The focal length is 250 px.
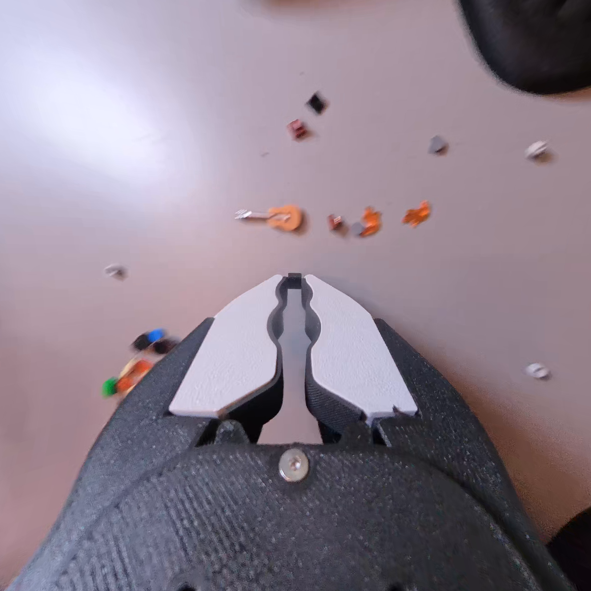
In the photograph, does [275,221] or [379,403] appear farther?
[275,221]

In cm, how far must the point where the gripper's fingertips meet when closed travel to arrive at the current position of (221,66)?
13.6

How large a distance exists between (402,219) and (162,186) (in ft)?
0.502

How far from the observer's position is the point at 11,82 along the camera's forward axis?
0.537 ft

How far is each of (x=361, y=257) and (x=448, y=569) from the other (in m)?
0.133

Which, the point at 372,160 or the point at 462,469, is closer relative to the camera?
the point at 462,469

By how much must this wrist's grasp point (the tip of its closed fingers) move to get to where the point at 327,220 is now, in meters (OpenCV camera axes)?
(0.020, -0.037, 0.008)

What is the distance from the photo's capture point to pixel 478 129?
138 millimetres

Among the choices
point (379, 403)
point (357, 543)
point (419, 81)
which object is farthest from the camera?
point (419, 81)

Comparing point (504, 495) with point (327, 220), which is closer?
point (504, 495)

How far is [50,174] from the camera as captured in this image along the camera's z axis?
16.8 cm

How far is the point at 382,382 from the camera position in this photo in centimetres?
7.1

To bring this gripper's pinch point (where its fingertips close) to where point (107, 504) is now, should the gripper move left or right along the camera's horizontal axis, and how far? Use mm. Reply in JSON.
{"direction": "left", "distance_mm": 35}

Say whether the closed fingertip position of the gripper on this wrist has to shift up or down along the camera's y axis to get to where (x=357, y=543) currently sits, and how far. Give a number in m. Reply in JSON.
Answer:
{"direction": "down", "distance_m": 0.049}

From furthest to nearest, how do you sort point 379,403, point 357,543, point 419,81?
1. point 419,81
2. point 379,403
3. point 357,543

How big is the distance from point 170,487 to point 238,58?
0.204 metres

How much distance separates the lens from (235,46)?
0.147 m

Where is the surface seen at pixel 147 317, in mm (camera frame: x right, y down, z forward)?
(-104, 15, 173)

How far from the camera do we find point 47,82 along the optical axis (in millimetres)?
161

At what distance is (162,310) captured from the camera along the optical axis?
17.1 centimetres

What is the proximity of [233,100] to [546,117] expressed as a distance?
0.574ft

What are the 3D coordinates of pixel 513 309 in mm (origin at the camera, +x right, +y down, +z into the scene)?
(128, 8, 146)

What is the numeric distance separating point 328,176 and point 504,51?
0.334ft

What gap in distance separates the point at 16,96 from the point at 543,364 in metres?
0.375

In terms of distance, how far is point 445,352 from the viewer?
0.503ft

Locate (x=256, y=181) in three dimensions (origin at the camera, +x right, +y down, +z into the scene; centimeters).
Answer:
(-2.4, -7.1, 15.5)

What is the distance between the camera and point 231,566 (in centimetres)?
3.8
